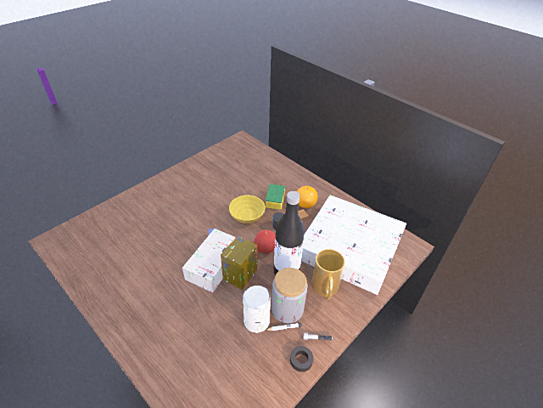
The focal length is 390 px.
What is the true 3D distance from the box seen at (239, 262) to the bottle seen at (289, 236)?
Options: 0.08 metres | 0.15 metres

0.15 metres

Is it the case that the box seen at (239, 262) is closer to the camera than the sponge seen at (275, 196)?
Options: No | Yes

Yes

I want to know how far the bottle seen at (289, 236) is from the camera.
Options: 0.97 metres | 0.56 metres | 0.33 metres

0.97 metres

